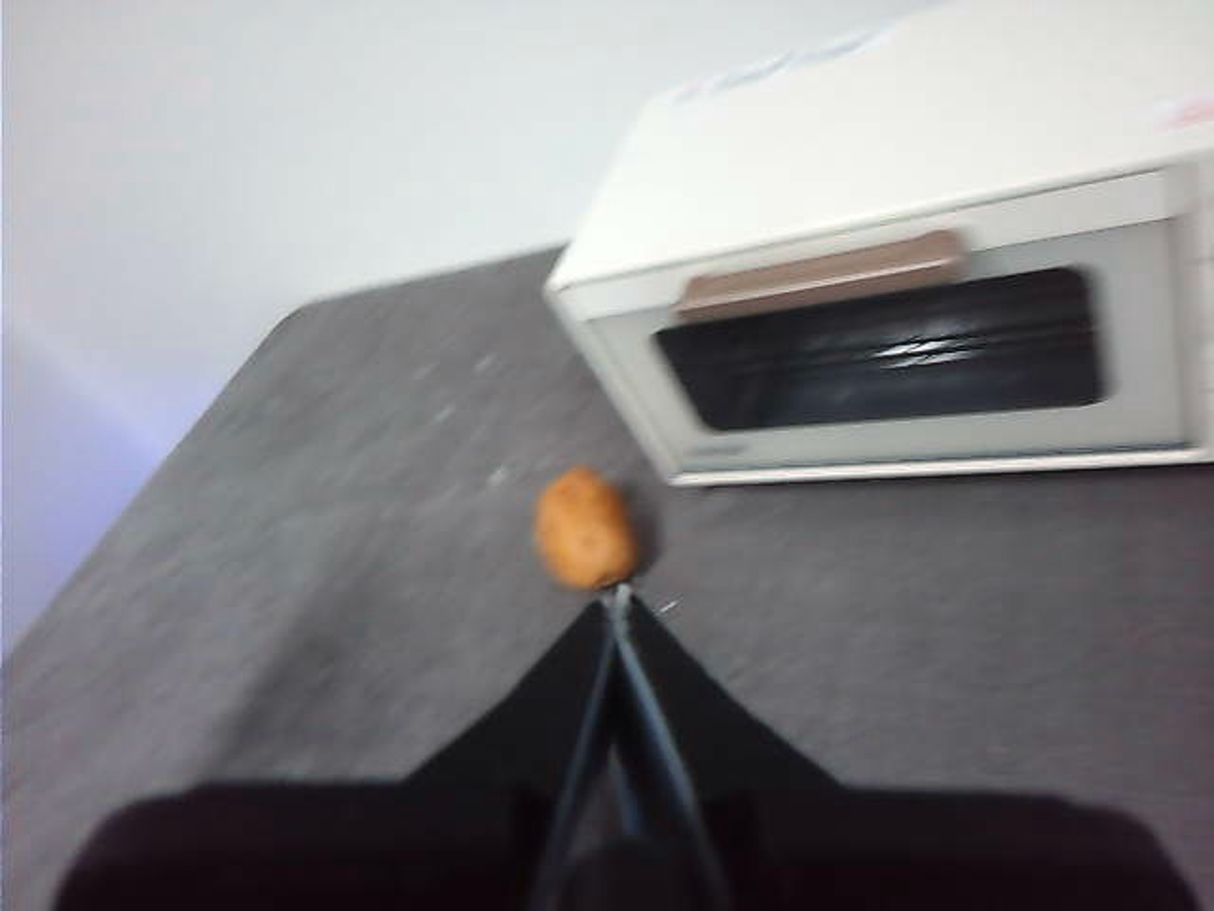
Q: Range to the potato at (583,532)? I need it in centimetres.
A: It's about 54.9 centimeters away.
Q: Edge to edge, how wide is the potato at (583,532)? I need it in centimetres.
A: Just about 6.4 centimeters.
